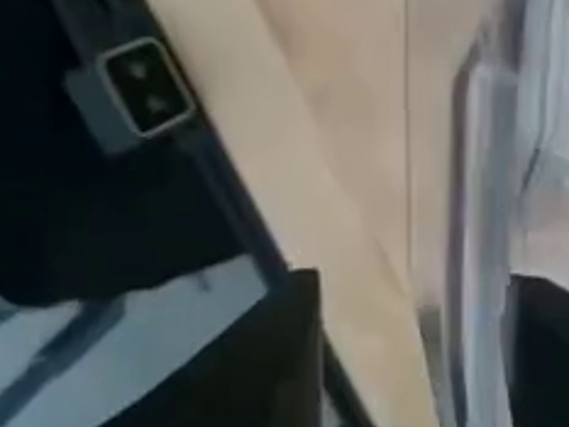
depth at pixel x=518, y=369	10 cm
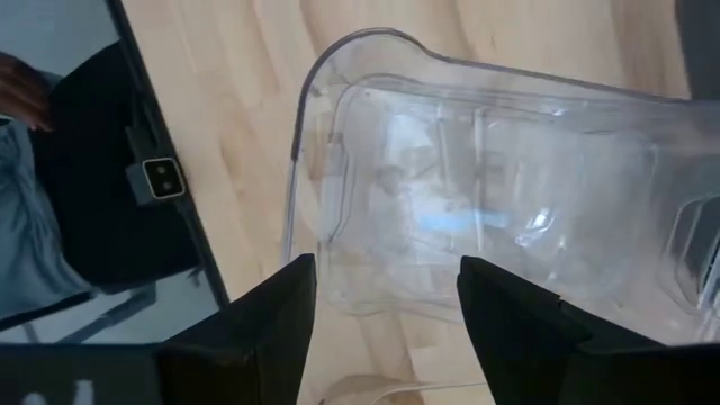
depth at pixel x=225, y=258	43 cm
